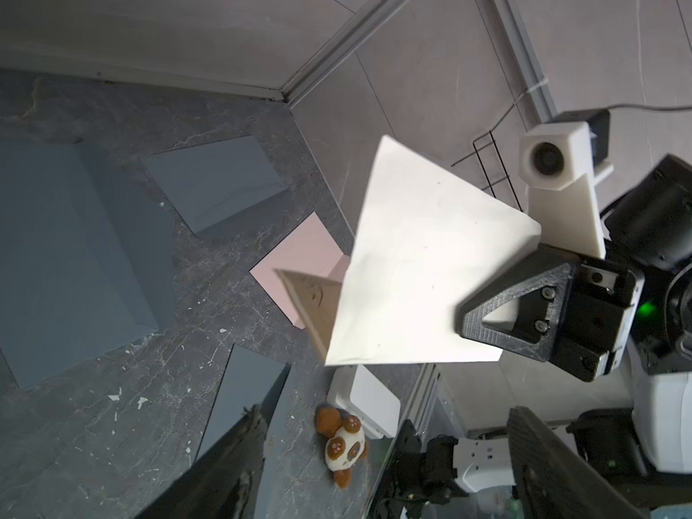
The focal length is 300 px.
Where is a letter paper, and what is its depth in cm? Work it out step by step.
Pixel: (423, 272)
Opposite edges: (414, 363), (461, 178)
Span in the image = √((461 - 414)² + (363 - 178)²) = 191 px
Real span ≈ 8.4 cm
Distance from the camera = focal length × real span / span in the image = 300 × 8.4 / 191 = 13.2 cm
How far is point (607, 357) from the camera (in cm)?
17.5
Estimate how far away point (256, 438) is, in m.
0.09
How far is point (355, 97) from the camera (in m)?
0.72
